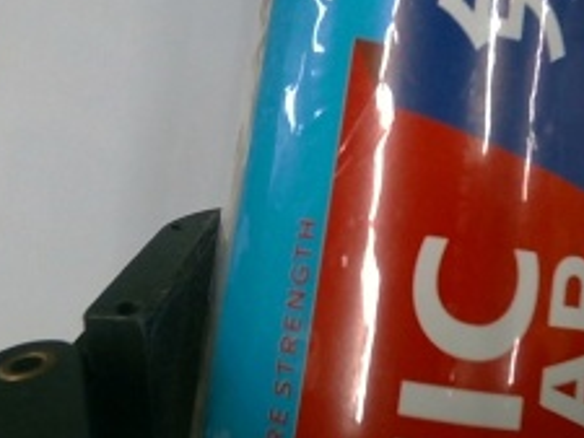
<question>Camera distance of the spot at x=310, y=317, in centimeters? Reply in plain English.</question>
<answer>It's about 6.6 cm away.</answer>
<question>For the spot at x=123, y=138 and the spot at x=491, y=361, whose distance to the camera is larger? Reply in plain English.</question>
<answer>The more distant is the spot at x=123, y=138.</answer>
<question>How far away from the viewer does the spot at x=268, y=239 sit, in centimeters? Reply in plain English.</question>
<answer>Depth: 7.1 cm.</answer>
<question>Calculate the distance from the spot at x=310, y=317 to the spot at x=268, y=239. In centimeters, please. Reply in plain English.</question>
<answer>Straight line: 1.1 cm.</answer>
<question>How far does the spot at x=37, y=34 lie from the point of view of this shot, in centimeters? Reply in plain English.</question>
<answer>That's 35.1 cm.</answer>
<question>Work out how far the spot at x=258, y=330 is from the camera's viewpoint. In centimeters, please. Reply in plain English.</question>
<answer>Its depth is about 6.9 cm.</answer>
